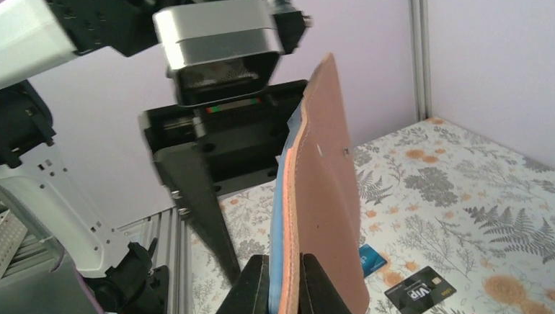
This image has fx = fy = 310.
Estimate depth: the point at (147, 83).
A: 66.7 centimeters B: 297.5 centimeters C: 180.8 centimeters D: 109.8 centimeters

A

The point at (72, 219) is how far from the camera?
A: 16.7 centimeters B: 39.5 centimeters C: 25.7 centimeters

B

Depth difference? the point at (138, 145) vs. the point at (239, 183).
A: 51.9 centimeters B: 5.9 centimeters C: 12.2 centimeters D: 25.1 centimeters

A

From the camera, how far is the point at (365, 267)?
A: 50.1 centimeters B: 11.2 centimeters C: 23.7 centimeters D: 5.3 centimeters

A

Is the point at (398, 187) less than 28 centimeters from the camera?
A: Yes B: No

B

